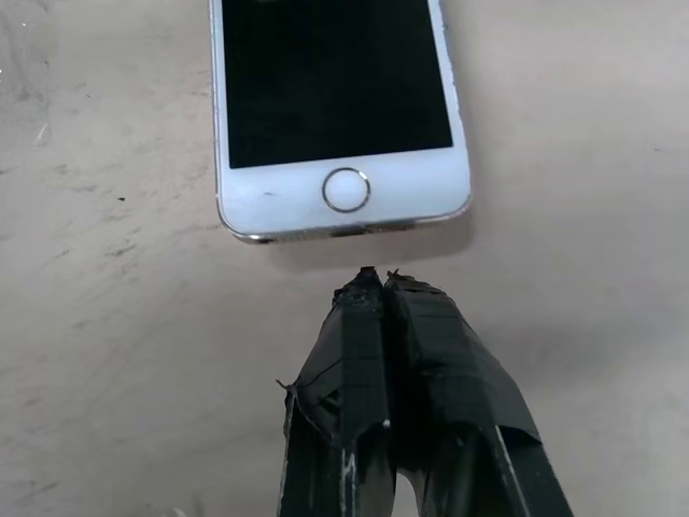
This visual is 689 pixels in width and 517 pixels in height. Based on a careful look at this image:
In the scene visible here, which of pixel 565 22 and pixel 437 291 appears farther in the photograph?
pixel 565 22

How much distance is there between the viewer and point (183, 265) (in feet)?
0.36

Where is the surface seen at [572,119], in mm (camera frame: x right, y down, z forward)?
(63, -37, 113)

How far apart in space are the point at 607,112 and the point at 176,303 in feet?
0.41

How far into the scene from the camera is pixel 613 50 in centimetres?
11.4

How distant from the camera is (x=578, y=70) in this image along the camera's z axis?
114 mm

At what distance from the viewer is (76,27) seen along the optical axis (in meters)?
0.12

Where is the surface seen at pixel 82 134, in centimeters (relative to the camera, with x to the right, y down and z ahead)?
(-7.0, -3.4, 11.5)

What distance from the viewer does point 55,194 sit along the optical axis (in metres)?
0.11

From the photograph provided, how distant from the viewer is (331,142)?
98 mm

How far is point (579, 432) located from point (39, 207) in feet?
0.49

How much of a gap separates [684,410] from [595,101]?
0.267 ft

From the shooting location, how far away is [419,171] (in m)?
0.10

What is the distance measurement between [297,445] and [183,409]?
0.06 meters

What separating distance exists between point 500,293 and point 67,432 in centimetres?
11.5

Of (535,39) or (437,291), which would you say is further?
(535,39)

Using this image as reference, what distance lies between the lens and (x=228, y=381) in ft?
0.35

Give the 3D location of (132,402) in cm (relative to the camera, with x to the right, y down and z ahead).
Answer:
(-5.2, 3.7, 10.7)

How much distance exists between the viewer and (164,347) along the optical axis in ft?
0.35
